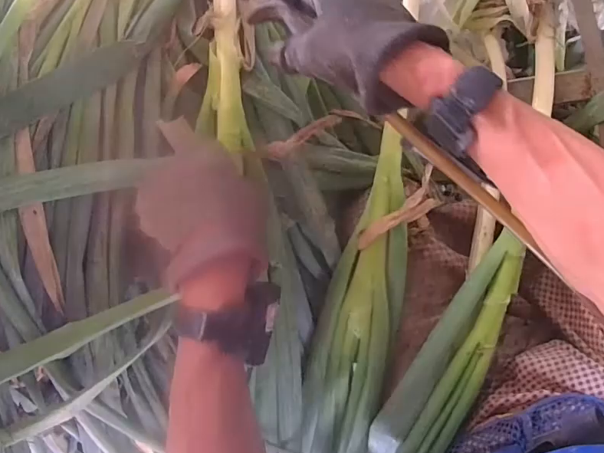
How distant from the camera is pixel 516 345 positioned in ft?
1.585

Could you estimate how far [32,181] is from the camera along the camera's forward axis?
372 mm

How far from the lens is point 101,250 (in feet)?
1.361

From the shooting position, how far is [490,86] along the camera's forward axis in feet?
0.836

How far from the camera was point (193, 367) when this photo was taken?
31.6 centimetres

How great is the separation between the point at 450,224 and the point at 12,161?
44.4 centimetres

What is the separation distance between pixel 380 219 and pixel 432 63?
20.2 cm

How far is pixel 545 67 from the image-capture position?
484 mm

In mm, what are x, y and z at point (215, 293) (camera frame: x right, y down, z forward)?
(-60, 48, 326)

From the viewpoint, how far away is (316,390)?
480 millimetres

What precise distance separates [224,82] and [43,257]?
244mm

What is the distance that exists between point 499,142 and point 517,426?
280 millimetres

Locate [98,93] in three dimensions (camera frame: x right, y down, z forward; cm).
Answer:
(-19.5, -12.2, 40.7)

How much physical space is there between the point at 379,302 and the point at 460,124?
0.231 m

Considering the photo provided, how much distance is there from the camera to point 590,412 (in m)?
0.309

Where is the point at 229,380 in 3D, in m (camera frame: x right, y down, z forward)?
(-0.050, 0.111, 0.321)

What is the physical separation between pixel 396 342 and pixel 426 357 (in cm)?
3.8

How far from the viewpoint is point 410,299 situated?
46.3 centimetres
